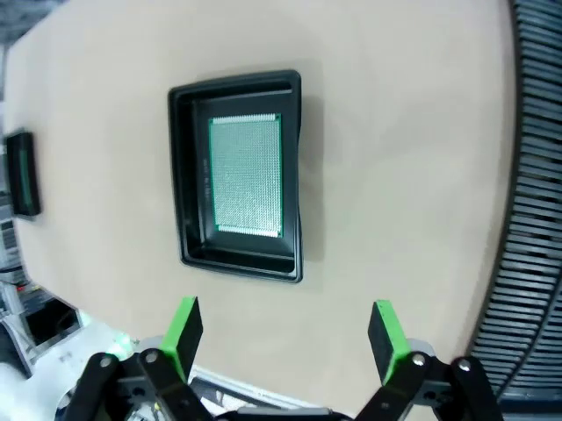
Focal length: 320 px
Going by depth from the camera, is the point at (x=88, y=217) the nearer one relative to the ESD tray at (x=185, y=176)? No
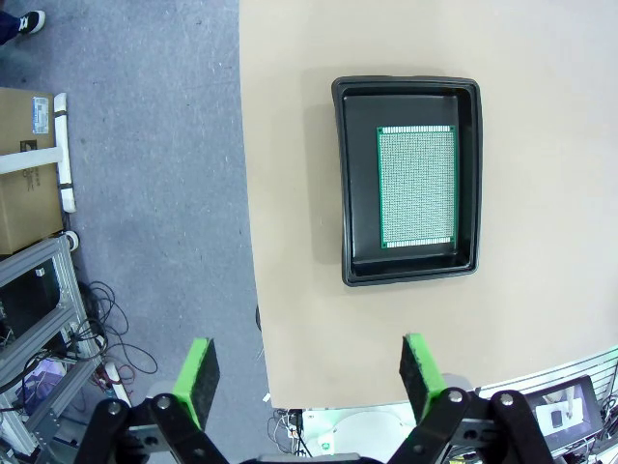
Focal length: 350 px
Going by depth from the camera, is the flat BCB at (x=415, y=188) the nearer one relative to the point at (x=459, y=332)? Yes
